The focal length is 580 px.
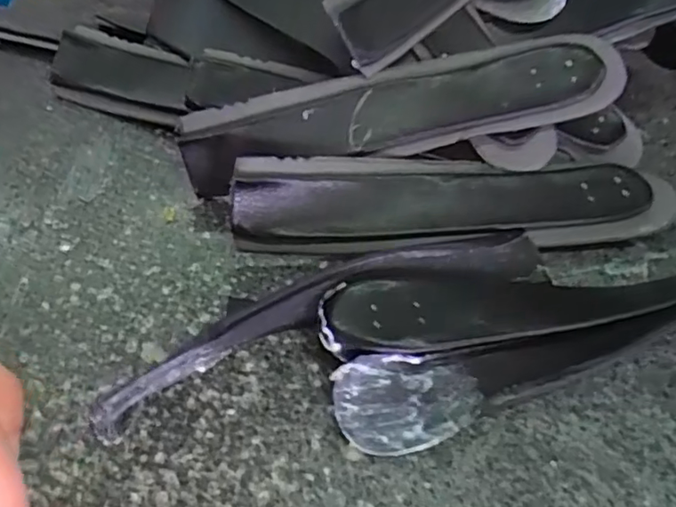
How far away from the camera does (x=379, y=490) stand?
6.54 inches

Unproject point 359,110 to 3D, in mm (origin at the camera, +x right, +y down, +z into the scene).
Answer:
(8, -55, 225)

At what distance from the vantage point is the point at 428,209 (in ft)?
0.72

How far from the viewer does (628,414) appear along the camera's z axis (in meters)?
0.19

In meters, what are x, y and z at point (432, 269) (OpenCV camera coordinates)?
(0.032, 0.006, 0.199)

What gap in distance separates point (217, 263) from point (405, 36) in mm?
115

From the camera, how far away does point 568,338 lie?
198 millimetres

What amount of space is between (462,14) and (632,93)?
0.371ft

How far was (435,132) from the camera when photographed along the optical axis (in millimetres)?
227

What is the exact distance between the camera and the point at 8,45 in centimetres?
28.4

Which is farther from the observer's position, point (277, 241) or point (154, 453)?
point (277, 241)

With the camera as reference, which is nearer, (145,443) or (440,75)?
(145,443)

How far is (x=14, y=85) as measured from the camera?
27.1 centimetres

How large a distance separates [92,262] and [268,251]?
0.06 metres

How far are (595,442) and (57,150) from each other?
0.758 ft

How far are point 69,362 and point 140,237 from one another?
55 millimetres

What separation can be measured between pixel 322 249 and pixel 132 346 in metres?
0.07

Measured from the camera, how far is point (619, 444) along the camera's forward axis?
0.602 ft

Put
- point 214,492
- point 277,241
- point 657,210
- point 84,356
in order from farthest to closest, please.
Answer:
point 657,210, point 277,241, point 84,356, point 214,492

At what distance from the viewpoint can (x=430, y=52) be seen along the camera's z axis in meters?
0.23

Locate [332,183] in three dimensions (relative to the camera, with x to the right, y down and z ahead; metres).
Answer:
(-0.002, -0.026, 0.213)

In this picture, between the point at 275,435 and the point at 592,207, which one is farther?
the point at 592,207

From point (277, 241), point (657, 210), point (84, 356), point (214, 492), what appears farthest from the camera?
point (657, 210)
